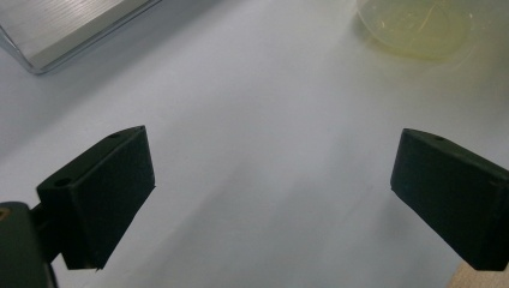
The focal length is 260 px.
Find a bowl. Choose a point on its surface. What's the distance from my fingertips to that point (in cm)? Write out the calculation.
Where the fingertips would meet: at (277, 148), depth ≈ 11.2 cm
Bowl: at (421, 27), depth ≈ 17.1 cm
Ahead = object depth - fingertip depth = 17.1 - 11.2 = 5.9 cm
Right of the fingertips ≈ 10.1 cm
Down from the fingertips ≈ -7.9 cm
Distance = √(ahead² + right² + down²) = √(5.9² + 10.1² + (-7.9)²) = 14.1 cm
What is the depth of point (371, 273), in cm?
10.8
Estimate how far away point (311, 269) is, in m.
0.111
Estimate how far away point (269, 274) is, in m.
0.112
